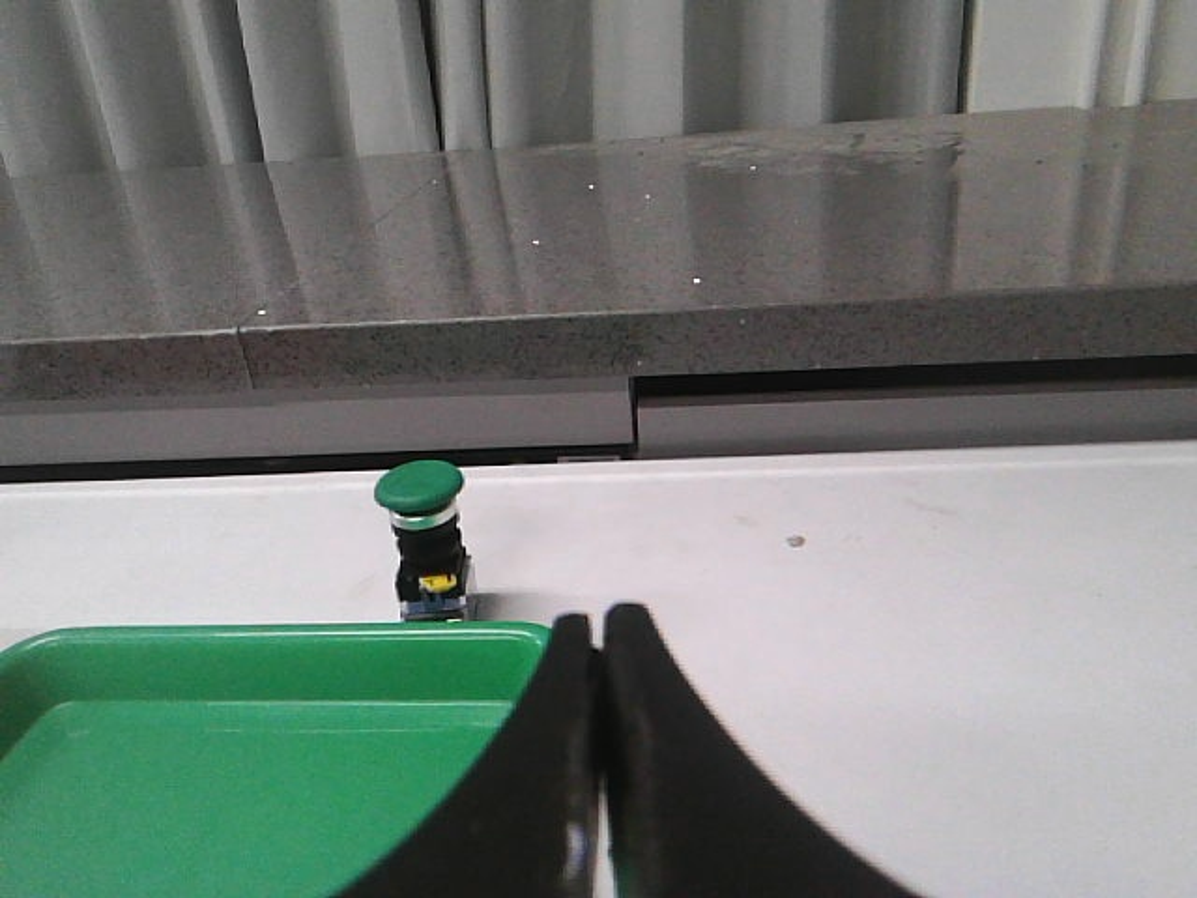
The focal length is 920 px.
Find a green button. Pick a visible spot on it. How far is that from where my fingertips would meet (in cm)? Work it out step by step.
Where the fingertips would meet: at (615, 680), depth: about 11.7 cm
Green button: at (418, 487), depth: about 39.1 cm
Ahead = object depth - fingertip depth = 39.1 - 11.7 = 27.4 cm
Right of the fingertips: about -7.7 cm
Down from the fingertips: about -0.6 cm
Total distance = sqrt(ahead^2 + right^2 + down^2) = sqrt(27.4^2 + (-7.7)^2 + (-0.6)^2) = 28.5 cm
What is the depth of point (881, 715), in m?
0.358
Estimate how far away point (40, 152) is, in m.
1.173
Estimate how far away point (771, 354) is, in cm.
51.2
